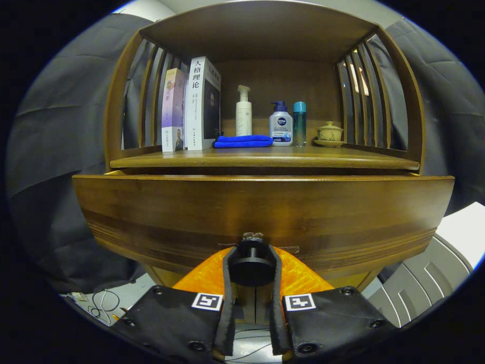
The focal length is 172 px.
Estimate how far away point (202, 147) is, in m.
0.35
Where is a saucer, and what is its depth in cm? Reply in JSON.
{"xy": [330, 143], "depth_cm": 43.1}
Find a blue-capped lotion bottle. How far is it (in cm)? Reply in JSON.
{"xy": [280, 124], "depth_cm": 41.6}
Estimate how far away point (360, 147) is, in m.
0.39
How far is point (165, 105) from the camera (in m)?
0.31
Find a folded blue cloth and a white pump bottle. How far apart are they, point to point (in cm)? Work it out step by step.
Folded blue cloth: pixel (243, 141), depth: about 38.6 cm
White pump bottle: pixel (243, 112), depth: about 41.8 cm
Gap in the image plane: about 10.4 cm
Depth gap = 41.8 - 38.6 = 3.2 cm
Distance = sqrt(gap in the image plane^2 + depth gap^2) = sqrt(10.4^2 + 3.2^2) = 10.9 cm
